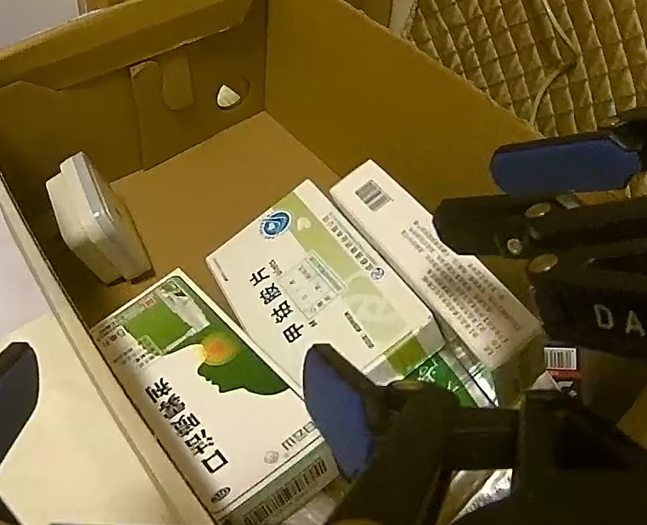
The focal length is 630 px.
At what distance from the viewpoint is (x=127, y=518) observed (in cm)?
27.8

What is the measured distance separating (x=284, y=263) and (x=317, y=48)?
15.0 cm

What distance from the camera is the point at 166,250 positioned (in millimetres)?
379

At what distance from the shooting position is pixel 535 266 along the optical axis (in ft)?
0.452

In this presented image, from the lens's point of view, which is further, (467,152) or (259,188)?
(259,188)

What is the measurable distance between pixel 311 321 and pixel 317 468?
0.272 feet

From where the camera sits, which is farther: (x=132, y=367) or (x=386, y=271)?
(x=386, y=271)

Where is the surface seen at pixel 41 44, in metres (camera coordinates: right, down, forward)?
(-0.147, -0.116, 0.297)

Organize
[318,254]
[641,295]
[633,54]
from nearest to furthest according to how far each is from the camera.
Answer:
1. [641,295]
2. [318,254]
3. [633,54]

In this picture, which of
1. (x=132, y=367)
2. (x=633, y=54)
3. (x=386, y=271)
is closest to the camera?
(x=132, y=367)

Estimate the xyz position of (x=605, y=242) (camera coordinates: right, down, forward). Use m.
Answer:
(0.067, -0.003, 0.139)

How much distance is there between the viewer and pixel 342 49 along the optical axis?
14.18 inches

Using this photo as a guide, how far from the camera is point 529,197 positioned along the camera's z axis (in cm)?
17.2

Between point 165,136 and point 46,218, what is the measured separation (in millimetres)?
97

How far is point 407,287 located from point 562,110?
1.778 ft

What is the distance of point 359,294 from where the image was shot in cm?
27.8

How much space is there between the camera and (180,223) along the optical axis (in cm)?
39.3

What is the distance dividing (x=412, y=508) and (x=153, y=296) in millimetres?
212

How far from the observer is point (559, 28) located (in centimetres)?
66.1

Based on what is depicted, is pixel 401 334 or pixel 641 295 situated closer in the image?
pixel 641 295

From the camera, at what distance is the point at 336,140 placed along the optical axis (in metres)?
0.414

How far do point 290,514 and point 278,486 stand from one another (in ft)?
0.082

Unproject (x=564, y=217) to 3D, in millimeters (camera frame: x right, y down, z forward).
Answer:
(61, -10, 151)
